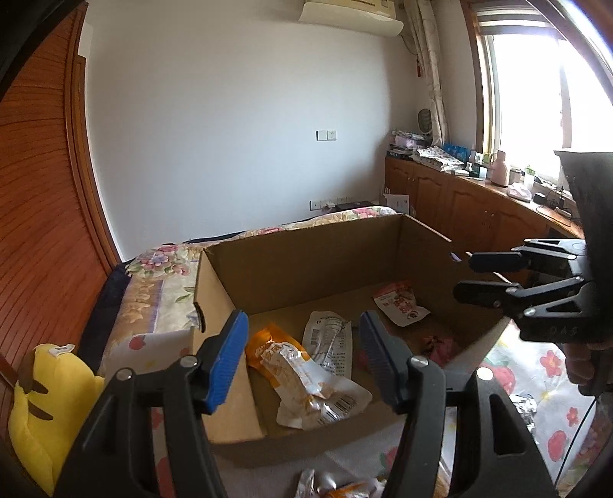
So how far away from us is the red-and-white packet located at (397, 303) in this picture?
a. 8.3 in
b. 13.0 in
b.

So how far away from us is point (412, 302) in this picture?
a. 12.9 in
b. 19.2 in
a.

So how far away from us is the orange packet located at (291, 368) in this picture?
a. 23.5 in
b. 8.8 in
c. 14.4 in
b.

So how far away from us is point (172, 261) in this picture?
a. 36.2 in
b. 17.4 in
a.

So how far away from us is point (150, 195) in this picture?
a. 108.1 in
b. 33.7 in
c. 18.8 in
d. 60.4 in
d.

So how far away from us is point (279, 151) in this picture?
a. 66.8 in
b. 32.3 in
a.

